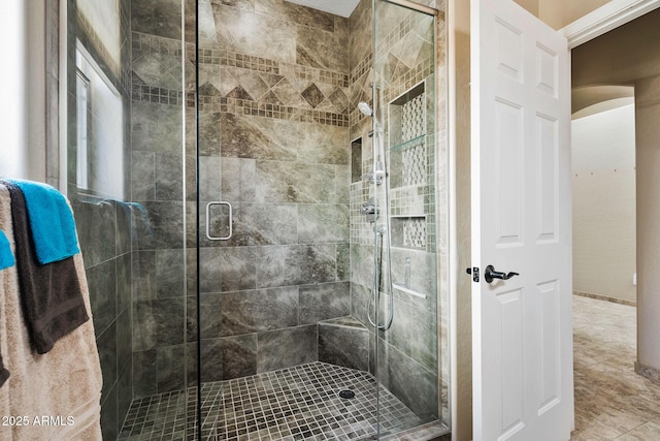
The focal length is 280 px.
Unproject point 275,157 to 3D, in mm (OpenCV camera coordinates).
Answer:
(-461, -536, 2406)

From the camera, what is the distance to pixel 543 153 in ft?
4.53

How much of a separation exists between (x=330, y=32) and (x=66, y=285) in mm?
2744

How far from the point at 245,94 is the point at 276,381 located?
2264mm

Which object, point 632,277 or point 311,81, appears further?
point 632,277

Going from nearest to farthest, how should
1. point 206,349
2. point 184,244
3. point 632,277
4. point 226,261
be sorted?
1. point 184,244
2. point 206,349
3. point 226,261
4. point 632,277

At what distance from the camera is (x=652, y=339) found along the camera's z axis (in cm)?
203

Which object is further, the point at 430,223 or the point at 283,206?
the point at 283,206

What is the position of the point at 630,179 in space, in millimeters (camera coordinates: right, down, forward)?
(4057, -557, 3812)

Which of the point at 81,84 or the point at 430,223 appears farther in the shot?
the point at 430,223

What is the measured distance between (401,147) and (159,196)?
1.34 metres

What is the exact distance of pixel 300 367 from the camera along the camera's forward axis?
7.71 feet

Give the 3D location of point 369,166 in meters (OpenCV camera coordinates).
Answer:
(0.31, -0.42, 2.23)

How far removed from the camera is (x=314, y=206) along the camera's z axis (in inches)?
99.8

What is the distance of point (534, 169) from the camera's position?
134 centimetres

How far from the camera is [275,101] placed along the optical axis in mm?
2400

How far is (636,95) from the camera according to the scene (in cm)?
220

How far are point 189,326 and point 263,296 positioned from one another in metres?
0.92

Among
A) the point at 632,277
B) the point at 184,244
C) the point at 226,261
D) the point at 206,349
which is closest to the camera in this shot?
the point at 184,244

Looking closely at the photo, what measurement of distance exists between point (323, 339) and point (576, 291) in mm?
4358

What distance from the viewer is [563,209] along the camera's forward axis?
4.82 ft

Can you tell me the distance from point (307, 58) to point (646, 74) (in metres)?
2.62

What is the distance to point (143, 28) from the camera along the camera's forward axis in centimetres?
127
